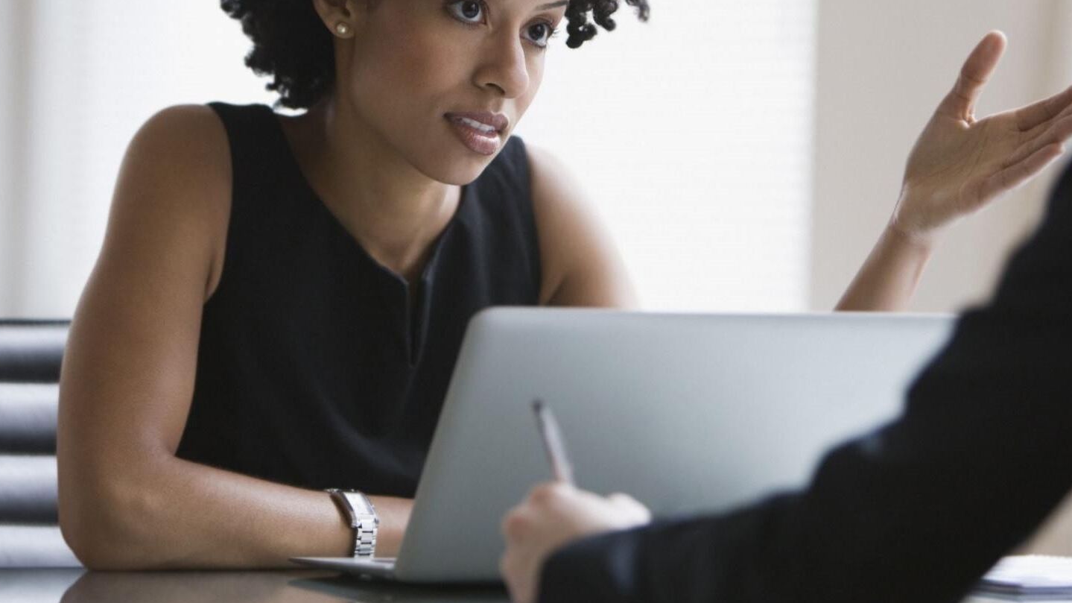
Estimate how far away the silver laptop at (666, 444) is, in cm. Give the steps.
Endpoints: (303, 564), (951, 320)
True size ≈ 36.7 cm
Size in pixels = √((951 - 303)² + (564 - 320)²) = 692 px
Focal length ≈ 3410 px
Distance from the camera = focal length · true size / size in pixels = 3410 · 36.7 / 692 = 180.8 cm
